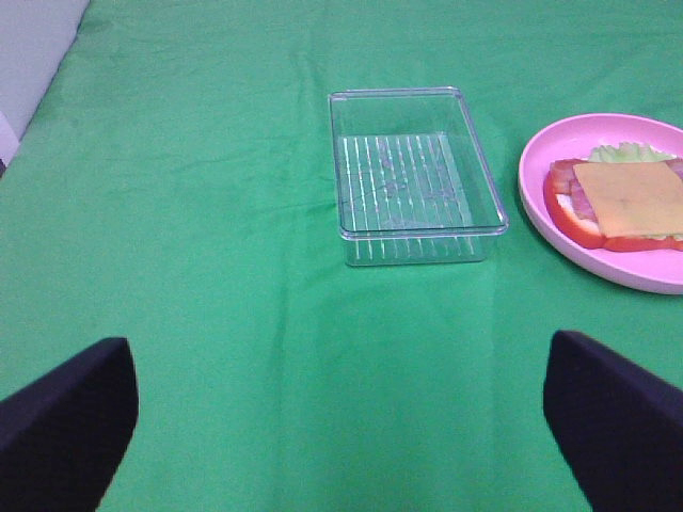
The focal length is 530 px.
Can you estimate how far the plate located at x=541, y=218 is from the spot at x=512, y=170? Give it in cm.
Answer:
9.3 centimetres
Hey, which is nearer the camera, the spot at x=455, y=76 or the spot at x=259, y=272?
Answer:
the spot at x=259, y=272
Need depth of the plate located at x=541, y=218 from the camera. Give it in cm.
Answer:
44.6 centimetres
